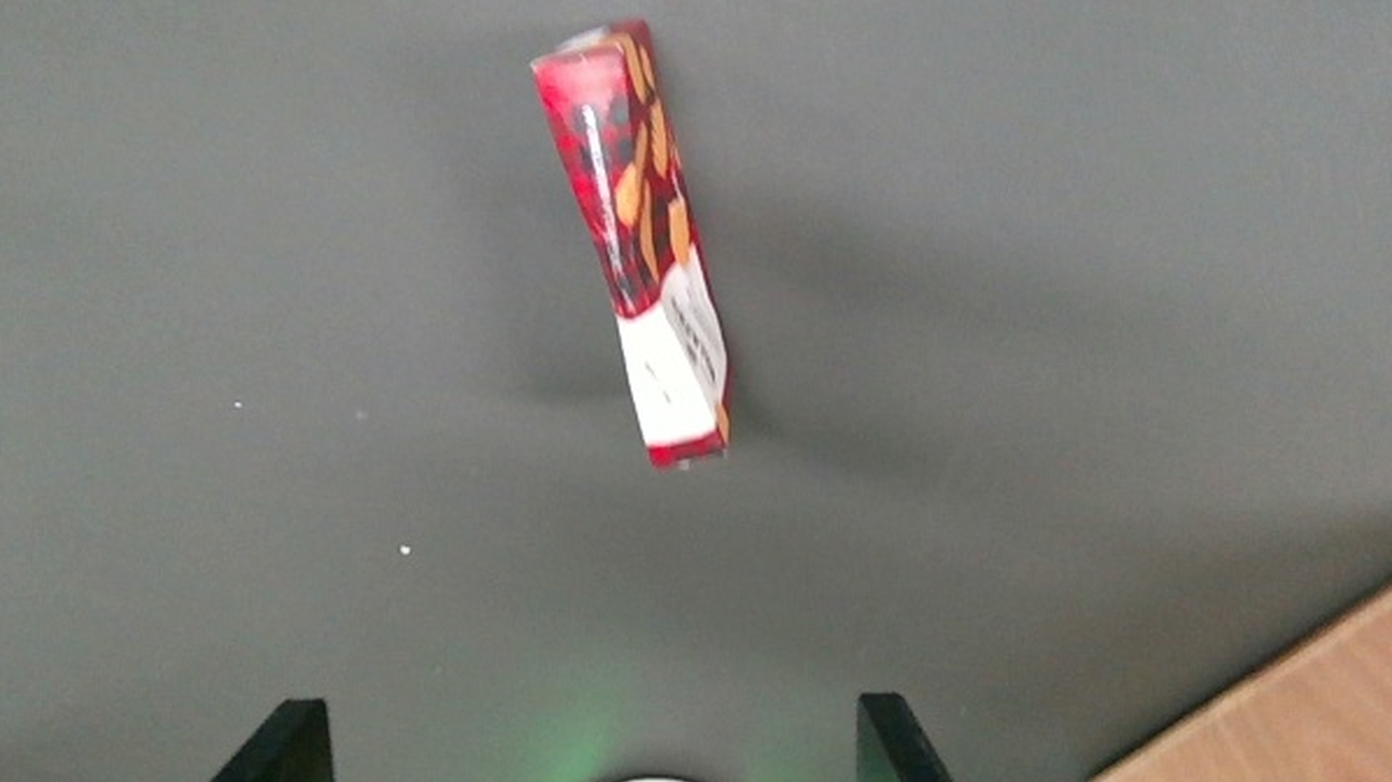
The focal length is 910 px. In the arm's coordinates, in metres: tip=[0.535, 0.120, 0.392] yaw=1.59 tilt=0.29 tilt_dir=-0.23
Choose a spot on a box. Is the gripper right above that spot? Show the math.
Box: at (597, 82)
Going straight down, the gripper lands at: (674, 222)
Gap right in the picture ≈ -0.030 m
Gap up in the picture ≈ 0.080 m
Picture right, in the arm's axes = (cos(yaw), sin(yaw)) = (cos(1.59), sin(1.59)) = (-0.019, 1.000)
Picture up, in the arm's axes = (-sin(yaw), cos(yaw)) = (-1.000, -0.019)
Move = gap right × picture right + gap up × picture up = -0.030 × (-0.019, 1.000) + 0.080 × (-1.000, -0.019) = (-0.079, -0.032) m
Target = tip + move = (0.535, 0.120) + (-0.079, -0.032) = (0.456, 0.088) m
Length of the move = √((-0.079)² + (-0.032)²) = 0.085 m
Lined up (within 0.02 m)? 0.085 ≥ 0.02, so no
